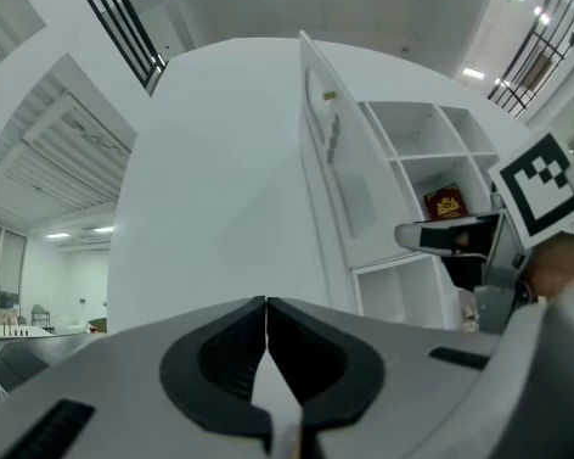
The spot at pixel (218, 199) is how far from the camera in m? Format: JSON
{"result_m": 0.840}

Q: distance between the spot at pixel (293, 48) and the spot at pixel (140, 87) in m? Format: JSON
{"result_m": 1.447}

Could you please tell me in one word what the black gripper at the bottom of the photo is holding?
Nothing

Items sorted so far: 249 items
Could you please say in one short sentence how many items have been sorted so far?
So far, 249 items have been sorted.

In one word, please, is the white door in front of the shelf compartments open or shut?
Open

How far back from the lens is the spot at pixel (293, 48) in m? Format: JSON
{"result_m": 1.251}

If you stretched a string from the spot at pixel (266, 364) straight to the spot at pixel (218, 199), how long would it be in m? Format: JSON
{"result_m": 0.744}

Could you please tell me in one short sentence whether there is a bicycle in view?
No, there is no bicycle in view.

